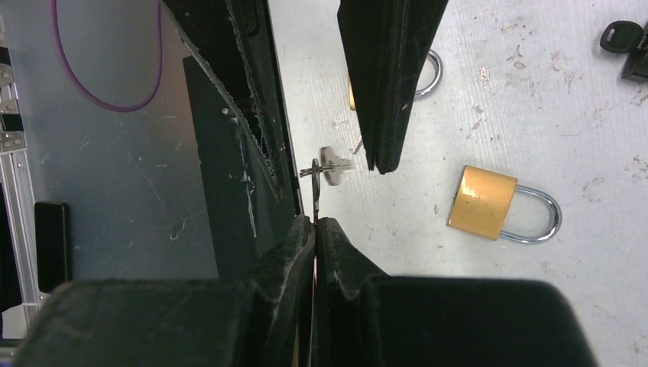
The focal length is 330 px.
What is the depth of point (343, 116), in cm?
39.4
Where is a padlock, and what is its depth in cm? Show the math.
Pixel: (487, 187)
Endpoints: (456, 194), (559, 226)
Apparent size = sqrt((559 - 456)^2 + (226 - 194)^2) = 108 px
Actual size ≈ 10.2 cm
Depth = focal length * actual size / apparent size = 330 * 10.2 / 108 = 31.2 cm
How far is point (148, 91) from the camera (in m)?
0.485
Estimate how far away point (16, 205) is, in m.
0.598
